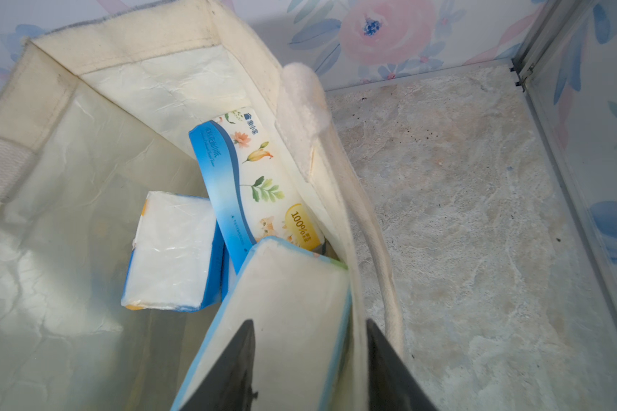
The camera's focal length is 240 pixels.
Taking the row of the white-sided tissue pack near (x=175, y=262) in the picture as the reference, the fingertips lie below it.
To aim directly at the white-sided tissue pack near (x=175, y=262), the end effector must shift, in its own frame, down.
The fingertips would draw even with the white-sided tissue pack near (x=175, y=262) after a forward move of 9.8 cm.
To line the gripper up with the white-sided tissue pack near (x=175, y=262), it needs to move 11.9 cm left.
